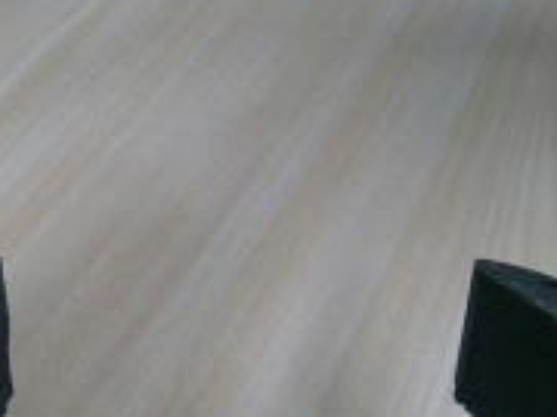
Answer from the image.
Range to the point at (x=181, y=146)?
(A) 18.5 centimeters
(B) 7.1 centimeters
(C) 30.1 centimeters
(D) 11.4 centimeters
-> A
Which one is closer to the lens, the point at (x=527, y=230) or the point at (x=410, y=81), in this image?
(A) the point at (x=410, y=81)
(B) the point at (x=527, y=230)
-> B
how far away is the point at (x=190, y=125) from the camera in this shot
(A) 19.1 centimeters
(B) 11.8 centimeters
-> A
I want to know how far the point at (x=181, y=146) is from the point at (x=97, y=57).
(A) 4.5 centimeters
(B) 14.7 centimeters
(C) 26.5 centimeters
(D) 8.2 centimeters
-> A
What is the depth value of the point at (x=536, y=362)?
(A) 5.2 centimeters
(B) 8.8 centimeters
-> B
From the camera, how far is the point at (x=131, y=332)?
(A) 28.3 centimeters
(B) 7.7 centimeters
(C) 14.7 centimeters
(D) 4.0 centimeters
-> C
